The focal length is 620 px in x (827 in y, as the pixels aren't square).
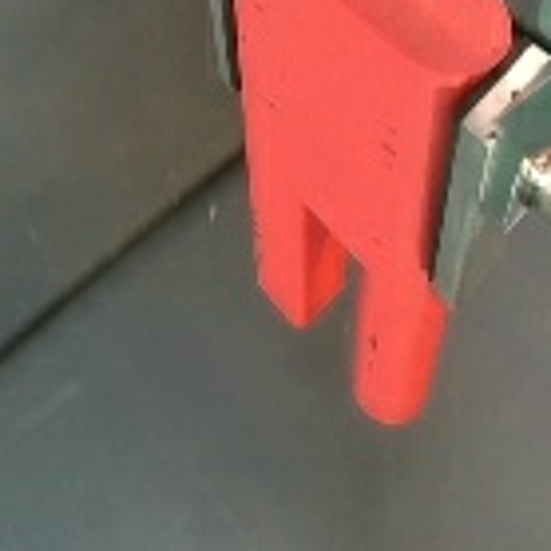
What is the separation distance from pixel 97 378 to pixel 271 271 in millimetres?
106

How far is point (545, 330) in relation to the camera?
0.256 metres

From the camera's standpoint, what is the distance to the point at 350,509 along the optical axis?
228 mm

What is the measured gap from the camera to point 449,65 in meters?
0.105

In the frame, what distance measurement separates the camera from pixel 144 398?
0.839 ft

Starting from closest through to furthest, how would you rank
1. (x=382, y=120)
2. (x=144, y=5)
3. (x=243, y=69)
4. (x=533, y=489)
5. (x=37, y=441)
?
(x=382, y=120) < (x=243, y=69) < (x=533, y=489) < (x=37, y=441) < (x=144, y=5)

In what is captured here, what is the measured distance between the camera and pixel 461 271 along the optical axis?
0.122 m

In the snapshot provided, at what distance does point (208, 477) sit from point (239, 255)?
80 millimetres

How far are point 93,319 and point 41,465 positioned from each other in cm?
5.2

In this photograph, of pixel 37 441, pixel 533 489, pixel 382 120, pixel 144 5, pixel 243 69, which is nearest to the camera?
pixel 382 120

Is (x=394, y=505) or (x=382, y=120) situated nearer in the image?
(x=382, y=120)

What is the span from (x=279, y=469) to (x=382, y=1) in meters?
0.157

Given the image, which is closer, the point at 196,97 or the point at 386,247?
the point at 386,247

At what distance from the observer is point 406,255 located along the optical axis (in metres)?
0.133

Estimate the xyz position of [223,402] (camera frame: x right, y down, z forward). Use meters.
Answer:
(-0.020, 0.038, 0.252)

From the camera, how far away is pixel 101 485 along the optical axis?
0.240 m

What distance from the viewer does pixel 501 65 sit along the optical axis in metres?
0.106

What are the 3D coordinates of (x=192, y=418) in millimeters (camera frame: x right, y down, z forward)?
(-33, 43, 250)

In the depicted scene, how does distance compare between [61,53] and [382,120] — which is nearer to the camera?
[382,120]

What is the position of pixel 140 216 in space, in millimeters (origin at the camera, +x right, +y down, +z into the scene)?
(-60, -20, 285)

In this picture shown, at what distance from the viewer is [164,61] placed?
286 mm

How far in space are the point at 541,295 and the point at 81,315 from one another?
0.202 metres

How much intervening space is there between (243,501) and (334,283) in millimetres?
79
